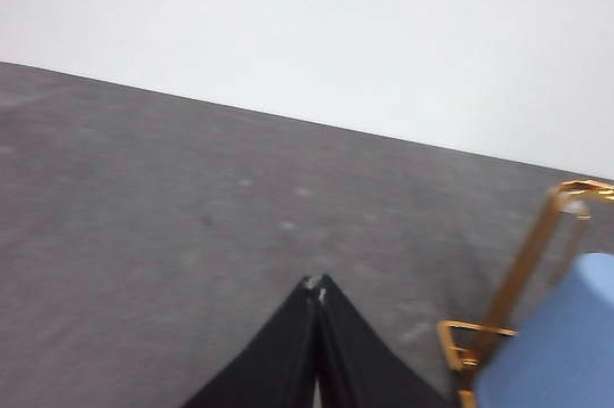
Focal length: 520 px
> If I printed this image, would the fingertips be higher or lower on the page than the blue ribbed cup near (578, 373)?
higher
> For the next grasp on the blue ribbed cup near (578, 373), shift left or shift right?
right
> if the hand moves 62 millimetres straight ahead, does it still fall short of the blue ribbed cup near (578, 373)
yes
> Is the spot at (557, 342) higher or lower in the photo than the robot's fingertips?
lower
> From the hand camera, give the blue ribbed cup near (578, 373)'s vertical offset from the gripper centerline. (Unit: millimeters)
123 millimetres down
